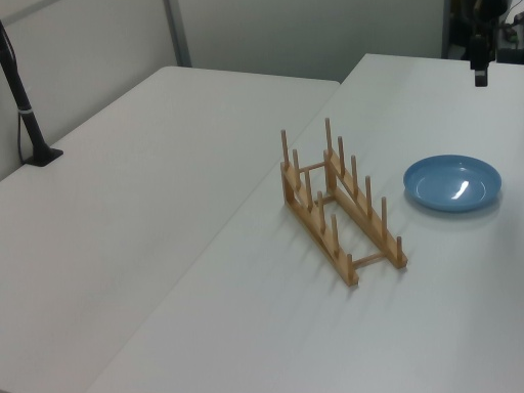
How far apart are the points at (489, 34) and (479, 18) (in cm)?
4.1
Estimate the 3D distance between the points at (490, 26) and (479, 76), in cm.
8.6
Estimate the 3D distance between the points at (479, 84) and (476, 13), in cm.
12.3
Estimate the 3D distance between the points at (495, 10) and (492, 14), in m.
0.008
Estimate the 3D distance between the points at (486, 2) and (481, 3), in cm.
0.8
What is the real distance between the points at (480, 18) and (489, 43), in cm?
4.9
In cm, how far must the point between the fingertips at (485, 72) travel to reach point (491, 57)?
4.4
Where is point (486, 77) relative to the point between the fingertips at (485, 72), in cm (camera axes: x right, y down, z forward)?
-1.0, 2.1, -4.8
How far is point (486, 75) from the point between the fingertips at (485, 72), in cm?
5.5
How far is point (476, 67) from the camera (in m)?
1.061
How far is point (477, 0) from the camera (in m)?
1.024
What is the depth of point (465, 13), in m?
1.056
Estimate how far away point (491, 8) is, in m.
1.027
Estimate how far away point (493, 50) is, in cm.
115.5
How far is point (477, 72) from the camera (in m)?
1.086
